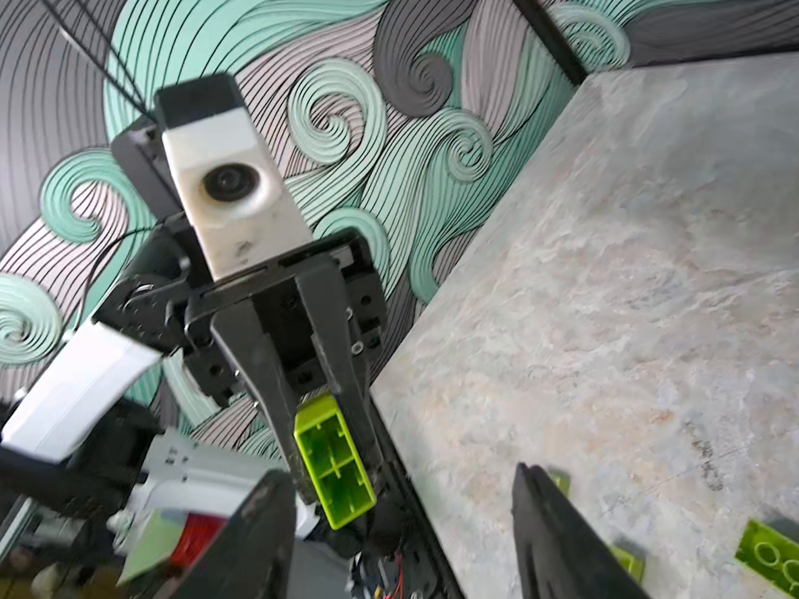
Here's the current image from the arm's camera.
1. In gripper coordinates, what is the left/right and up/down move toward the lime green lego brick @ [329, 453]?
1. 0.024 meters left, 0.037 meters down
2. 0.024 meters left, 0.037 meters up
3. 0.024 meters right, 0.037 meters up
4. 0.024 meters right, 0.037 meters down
1. 0.024 meters left, 0.037 meters down
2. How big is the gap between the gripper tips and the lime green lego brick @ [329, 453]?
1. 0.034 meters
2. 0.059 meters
2. 0.059 meters
